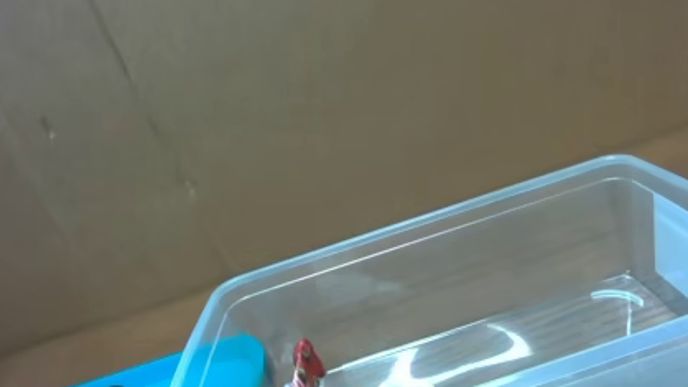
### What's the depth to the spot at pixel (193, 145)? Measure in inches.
23.5 in from the camera.

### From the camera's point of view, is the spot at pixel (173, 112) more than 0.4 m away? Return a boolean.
True

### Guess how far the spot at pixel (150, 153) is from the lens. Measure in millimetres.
About 598 mm.

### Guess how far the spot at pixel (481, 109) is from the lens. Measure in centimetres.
About 60.4 cm.

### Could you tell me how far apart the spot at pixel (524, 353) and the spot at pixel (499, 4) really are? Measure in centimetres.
I get 37.6 cm.

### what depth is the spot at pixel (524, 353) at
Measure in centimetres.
The camera is 36.6 cm from the spot at pixel (524, 353).

